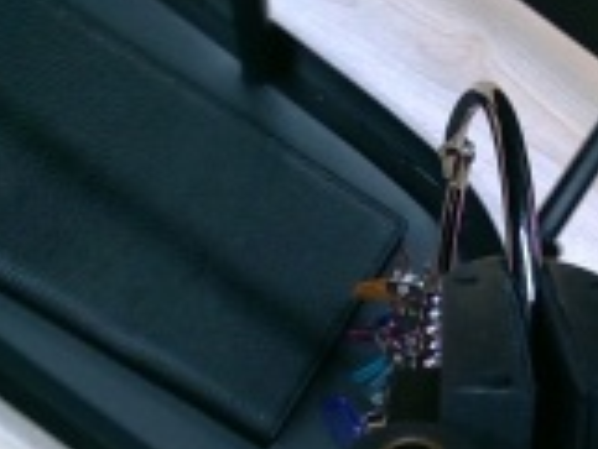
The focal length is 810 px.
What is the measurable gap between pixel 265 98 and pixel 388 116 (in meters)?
0.05

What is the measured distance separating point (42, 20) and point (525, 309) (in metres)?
0.25

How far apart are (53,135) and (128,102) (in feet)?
0.09

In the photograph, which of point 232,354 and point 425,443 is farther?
point 232,354

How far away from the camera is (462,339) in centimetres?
9.0

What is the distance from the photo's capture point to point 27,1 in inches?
12.20

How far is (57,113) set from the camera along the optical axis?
30.0cm

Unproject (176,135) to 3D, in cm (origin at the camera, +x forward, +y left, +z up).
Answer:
(30.1, 4.1, 3.1)

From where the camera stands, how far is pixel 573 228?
12.25 inches

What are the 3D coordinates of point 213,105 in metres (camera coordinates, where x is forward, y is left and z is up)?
(0.303, 0.028, 0.041)

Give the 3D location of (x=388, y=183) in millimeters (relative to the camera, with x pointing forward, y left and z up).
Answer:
(312, -35, 16)

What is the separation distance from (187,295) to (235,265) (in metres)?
0.02

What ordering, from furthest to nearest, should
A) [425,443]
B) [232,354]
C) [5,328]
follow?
[5,328] → [232,354] → [425,443]

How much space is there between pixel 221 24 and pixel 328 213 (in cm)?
8.5

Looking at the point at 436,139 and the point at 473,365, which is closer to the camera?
the point at 473,365

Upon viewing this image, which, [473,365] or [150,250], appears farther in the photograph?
[150,250]

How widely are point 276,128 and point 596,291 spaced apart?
0.738 ft

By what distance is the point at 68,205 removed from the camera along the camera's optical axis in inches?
11.56

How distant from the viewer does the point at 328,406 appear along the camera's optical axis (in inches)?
11.58

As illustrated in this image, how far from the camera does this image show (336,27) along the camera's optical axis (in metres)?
0.33

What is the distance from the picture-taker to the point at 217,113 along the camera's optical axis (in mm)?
302

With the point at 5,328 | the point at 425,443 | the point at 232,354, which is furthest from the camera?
the point at 5,328

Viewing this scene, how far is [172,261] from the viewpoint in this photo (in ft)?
0.95
